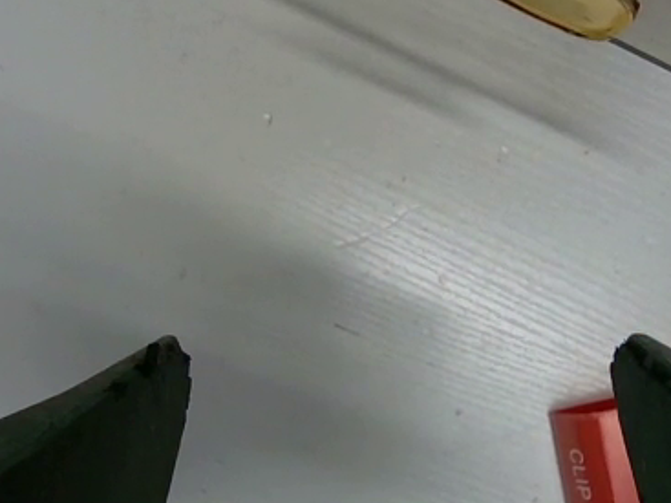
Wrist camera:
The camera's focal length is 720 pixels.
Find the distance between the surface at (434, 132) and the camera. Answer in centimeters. It's about 26.7 centimeters away.
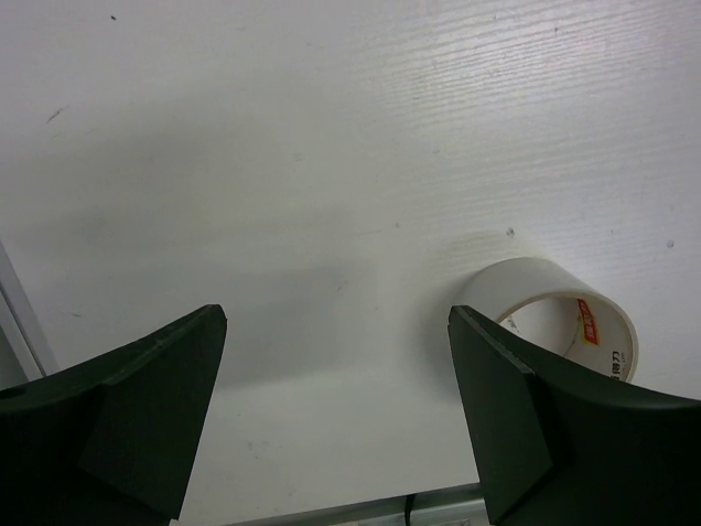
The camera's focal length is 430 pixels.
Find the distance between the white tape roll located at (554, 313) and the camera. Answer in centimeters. It's about 24.5 centimeters away.
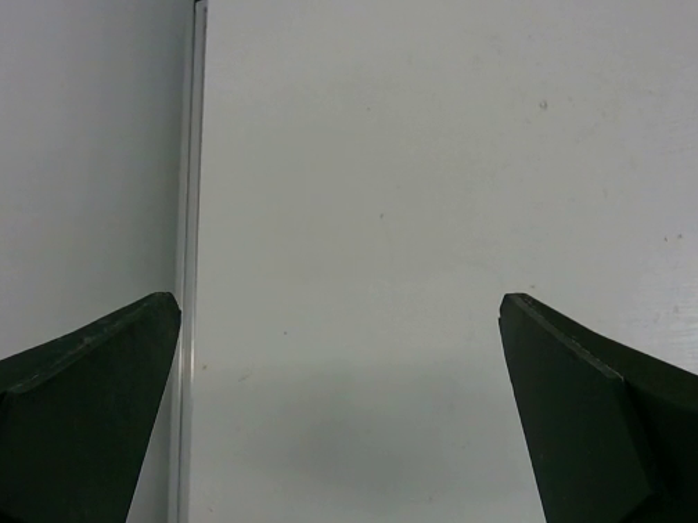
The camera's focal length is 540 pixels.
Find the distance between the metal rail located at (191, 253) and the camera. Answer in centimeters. It's about 49.2 centimeters away.
